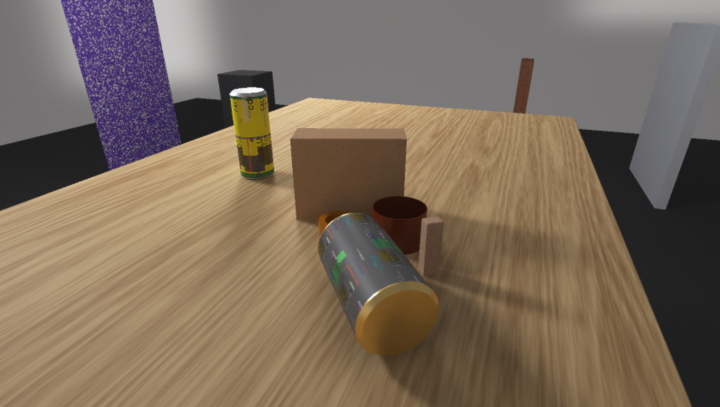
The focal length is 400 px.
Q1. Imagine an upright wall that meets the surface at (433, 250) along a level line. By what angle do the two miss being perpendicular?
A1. 90°

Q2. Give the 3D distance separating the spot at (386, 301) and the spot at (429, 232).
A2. 12 centimetres

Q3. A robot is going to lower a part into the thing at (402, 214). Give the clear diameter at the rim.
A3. 6 centimetres

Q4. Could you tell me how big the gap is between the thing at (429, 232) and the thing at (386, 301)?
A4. 3 centimetres

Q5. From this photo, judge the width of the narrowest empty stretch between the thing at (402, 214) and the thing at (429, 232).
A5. 3 centimetres

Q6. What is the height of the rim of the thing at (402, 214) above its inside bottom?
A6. 4 centimetres

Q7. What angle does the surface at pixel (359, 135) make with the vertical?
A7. 89°

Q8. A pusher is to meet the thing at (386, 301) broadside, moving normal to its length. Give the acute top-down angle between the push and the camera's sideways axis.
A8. 19°

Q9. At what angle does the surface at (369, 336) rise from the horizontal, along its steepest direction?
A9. 90°

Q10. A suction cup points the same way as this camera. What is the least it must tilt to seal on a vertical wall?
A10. 25°

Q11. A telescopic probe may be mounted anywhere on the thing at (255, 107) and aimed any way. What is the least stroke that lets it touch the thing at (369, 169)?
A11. 11 centimetres

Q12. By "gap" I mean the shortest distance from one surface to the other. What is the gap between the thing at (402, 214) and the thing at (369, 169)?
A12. 2 centimetres

